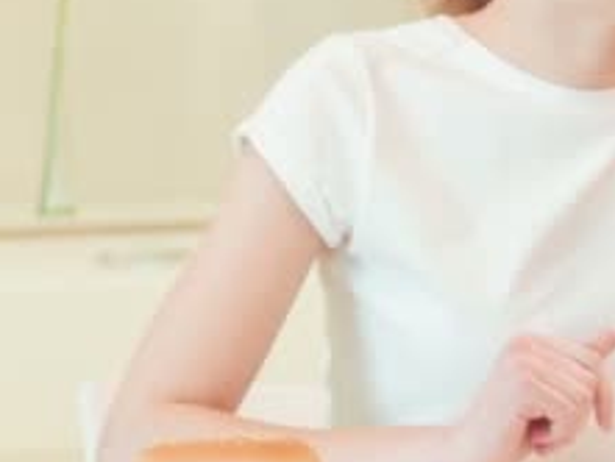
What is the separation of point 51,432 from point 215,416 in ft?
6.72

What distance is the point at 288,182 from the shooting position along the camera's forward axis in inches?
87.2

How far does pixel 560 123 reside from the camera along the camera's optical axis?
2310 mm

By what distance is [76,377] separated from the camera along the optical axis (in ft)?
13.4

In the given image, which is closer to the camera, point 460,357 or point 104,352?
point 460,357

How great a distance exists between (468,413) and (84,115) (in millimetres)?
3020

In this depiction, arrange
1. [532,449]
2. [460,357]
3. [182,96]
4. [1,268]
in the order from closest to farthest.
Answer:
[532,449]
[460,357]
[1,268]
[182,96]

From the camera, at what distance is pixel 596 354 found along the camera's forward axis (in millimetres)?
1850

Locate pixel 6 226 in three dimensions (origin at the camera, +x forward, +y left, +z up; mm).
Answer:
(4094, 418, 6)

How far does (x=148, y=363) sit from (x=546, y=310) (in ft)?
1.09

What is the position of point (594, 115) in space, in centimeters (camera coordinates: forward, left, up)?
(231, -23, 9)

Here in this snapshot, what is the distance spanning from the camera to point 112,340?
162 inches

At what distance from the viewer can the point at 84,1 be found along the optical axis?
191 inches

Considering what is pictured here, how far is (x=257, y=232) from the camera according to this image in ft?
7.18

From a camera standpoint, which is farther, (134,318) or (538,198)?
(134,318)

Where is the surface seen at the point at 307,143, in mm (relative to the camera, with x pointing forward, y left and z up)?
(2231, 0, 67)

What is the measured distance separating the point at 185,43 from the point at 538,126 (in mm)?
2699

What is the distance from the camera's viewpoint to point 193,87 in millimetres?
4995

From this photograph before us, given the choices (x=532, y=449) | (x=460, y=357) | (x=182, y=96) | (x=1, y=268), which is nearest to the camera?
(x=532, y=449)

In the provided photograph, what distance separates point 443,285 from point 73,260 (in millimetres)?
1942

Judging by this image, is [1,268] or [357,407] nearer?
[357,407]

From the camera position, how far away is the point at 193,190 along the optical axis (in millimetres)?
5011

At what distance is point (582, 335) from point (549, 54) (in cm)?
24
